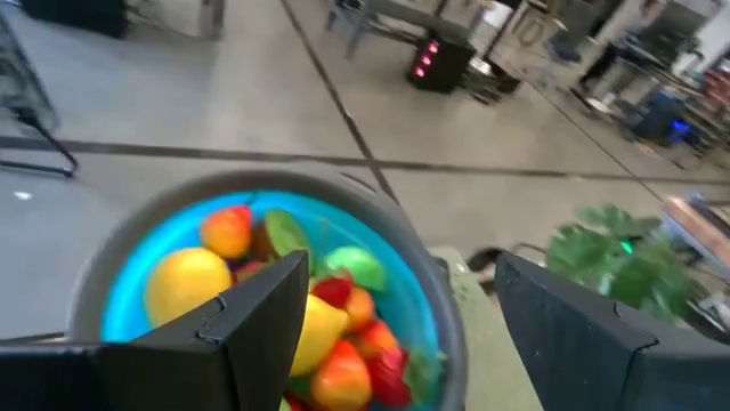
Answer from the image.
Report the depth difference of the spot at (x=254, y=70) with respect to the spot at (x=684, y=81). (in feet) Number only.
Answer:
-7.2
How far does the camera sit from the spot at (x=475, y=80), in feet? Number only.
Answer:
14.0
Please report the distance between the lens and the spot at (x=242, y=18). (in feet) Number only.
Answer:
10.4
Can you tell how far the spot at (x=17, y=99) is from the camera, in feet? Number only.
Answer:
4.1
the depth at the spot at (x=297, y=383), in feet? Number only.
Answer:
0.6
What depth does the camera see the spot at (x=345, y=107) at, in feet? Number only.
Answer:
9.2
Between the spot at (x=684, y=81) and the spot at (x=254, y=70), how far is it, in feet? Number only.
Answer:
18.1
